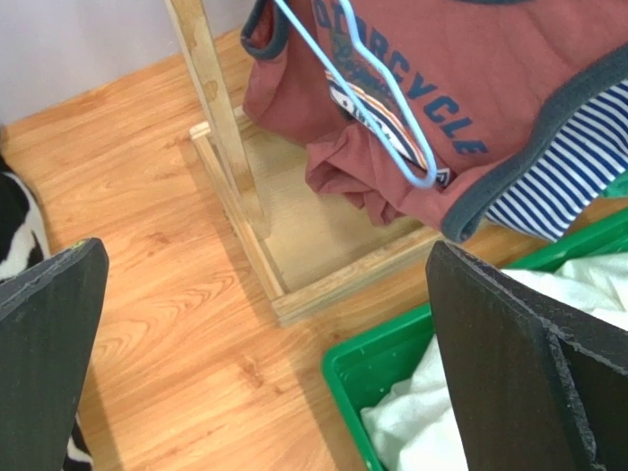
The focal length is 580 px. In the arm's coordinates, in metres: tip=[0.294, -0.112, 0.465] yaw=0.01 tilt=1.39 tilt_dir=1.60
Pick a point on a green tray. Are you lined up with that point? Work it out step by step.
Green tray: pixel (374, 360)
Spot straight below the gripper: (323, 442)
Offset right in the image ≈ 0.051 m
Offset up in the image ≈ 0.067 m
Image right, in the arm's axes = (cos(yaw), sin(yaw)) = (cos(0.01), sin(0.01)) = (1.000, 0.010)
Image up, in the arm's axes = (-sin(yaw), cos(yaw)) = (-0.010, 1.000)
Move = offset right × image right + offset up × image up = 0.051 × (1.000, 0.010) + 0.067 × (-0.010, 1.000) = (0.050, 0.068) m
Target = tip + move = (0.294, -0.112) + (0.050, 0.068) = (0.344, -0.044) m
Distance to move = √(0.050² + 0.068²) = 0.084 m
Lined up (within 0.02 m)? 0.084 ≥ 0.02, so no
